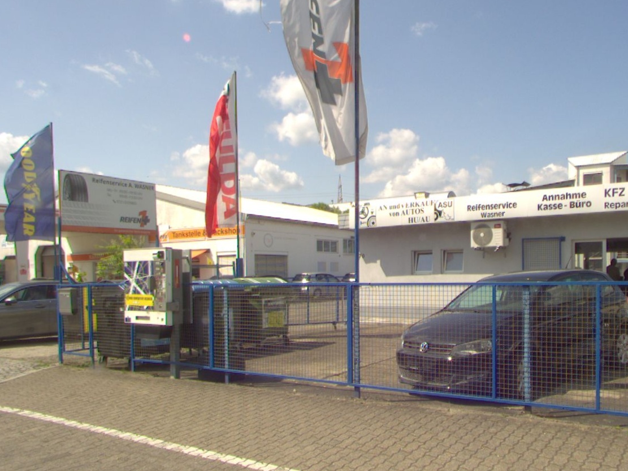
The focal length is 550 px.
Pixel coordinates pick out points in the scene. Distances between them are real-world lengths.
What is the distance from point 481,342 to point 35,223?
16185 millimetres

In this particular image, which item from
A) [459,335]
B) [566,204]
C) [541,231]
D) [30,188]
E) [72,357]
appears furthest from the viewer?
[30,188]

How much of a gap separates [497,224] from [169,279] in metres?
9.25

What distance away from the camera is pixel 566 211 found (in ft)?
42.4

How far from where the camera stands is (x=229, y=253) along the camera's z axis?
103ft

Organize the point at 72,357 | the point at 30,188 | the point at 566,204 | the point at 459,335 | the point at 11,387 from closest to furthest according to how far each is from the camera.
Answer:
the point at 459,335
the point at 11,387
the point at 72,357
the point at 566,204
the point at 30,188

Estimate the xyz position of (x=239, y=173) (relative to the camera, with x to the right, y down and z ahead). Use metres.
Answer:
(-1.72, -1.38, 13.58)

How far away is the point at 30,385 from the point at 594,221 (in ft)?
40.1

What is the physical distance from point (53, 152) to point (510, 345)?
1694 cm

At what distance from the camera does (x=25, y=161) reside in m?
18.2

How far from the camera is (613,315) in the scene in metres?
4.56

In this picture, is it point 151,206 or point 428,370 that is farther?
point 151,206

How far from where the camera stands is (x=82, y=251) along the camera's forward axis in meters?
40.3

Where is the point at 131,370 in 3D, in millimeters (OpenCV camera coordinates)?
(-2948, 2130, 9319)

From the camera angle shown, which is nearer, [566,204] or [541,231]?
[566,204]

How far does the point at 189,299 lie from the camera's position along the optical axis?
812 centimetres

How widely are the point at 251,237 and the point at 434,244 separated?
16.7m

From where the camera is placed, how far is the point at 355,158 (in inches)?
265

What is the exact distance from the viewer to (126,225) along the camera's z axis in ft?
36.2

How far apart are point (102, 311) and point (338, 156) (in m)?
5.03

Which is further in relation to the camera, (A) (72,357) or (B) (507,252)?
(B) (507,252)

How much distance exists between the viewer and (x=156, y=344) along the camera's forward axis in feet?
27.8

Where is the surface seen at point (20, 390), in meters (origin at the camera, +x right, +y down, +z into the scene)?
(-3.83, 1.98, 7.66)
